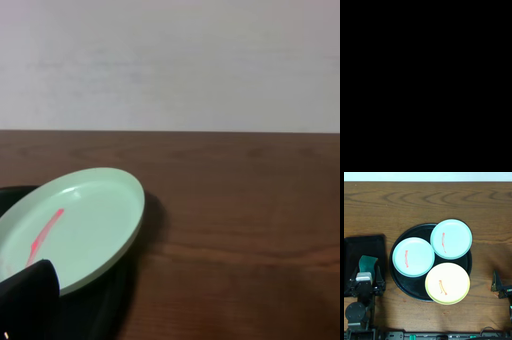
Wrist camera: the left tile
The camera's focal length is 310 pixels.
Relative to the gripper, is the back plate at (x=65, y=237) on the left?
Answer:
yes
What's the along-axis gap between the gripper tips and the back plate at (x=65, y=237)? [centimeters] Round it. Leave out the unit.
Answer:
21
